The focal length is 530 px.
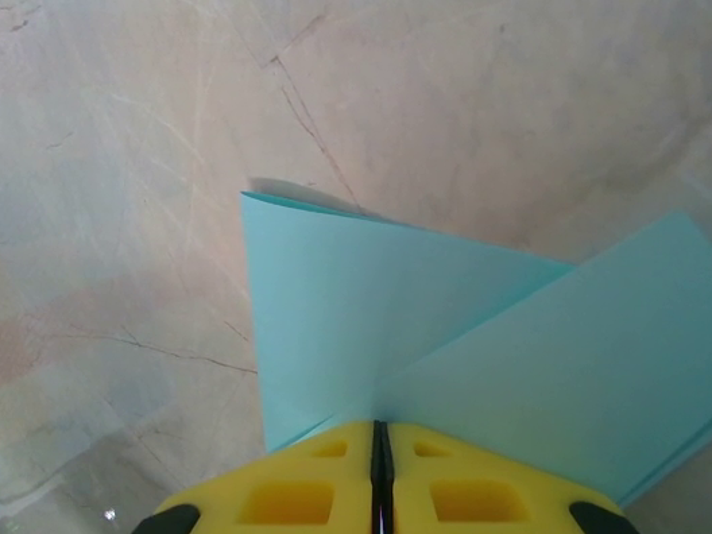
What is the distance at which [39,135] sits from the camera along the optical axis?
0.133 m

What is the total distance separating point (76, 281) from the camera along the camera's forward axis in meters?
0.151

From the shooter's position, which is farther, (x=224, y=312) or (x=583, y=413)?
(x=224, y=312)

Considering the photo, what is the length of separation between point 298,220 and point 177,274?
44mm

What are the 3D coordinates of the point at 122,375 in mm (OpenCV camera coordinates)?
(-67, 31, 155)

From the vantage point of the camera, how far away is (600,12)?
0.168ft

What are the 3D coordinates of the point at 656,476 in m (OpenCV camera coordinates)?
(0.037, 0.026, 0.065)

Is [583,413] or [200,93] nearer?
[583,413]

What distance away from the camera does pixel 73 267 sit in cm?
14.8

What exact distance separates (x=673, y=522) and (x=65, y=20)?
137mm

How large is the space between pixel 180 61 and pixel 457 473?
8.0 cm

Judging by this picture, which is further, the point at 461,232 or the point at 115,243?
the point at 115,243

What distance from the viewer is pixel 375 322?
0.083 m

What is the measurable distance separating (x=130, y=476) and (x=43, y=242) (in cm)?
8.2

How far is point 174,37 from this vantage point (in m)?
0.090

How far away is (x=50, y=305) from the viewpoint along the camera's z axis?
0.169m

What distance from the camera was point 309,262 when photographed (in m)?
0.087
